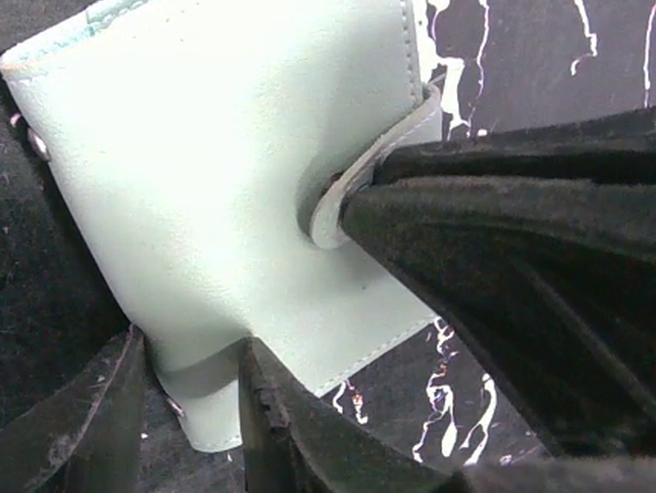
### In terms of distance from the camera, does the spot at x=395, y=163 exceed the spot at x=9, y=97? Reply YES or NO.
YES

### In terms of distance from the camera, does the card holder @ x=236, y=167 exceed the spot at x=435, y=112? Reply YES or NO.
NO

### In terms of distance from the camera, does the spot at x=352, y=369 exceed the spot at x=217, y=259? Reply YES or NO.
YES

